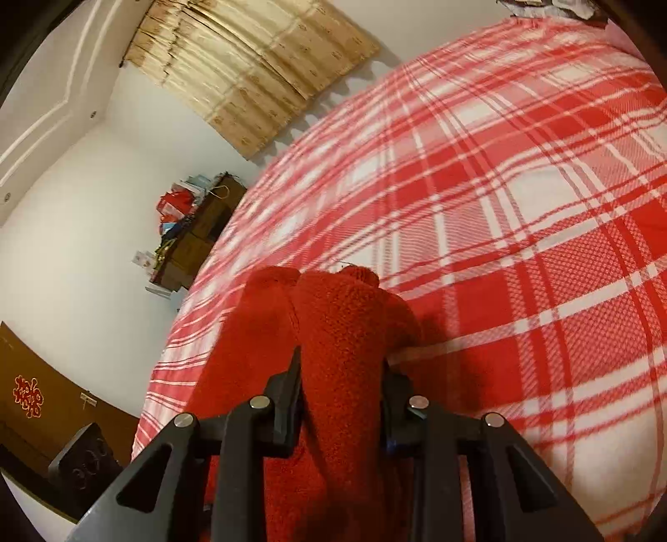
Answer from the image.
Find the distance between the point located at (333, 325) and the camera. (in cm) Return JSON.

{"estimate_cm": 9.1}

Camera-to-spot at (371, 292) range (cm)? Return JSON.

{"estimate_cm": 9.7}

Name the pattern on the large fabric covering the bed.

Red and white plaid

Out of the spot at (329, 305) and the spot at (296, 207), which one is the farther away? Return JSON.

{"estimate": "spot at (296, 207)"}

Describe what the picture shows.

A black two-fingered gripper pinches a fuzzy red cloth over a bed with a checked cover, in a white-walled room with a curtain and a cluttered wooden cabinet.

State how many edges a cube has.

Twelve edges

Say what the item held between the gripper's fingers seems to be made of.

It seems to be made of soft, fuzzy fabric, like terry cloth or fleece.

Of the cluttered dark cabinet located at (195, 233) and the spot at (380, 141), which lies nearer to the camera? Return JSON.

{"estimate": "spot at (380, 141)"}

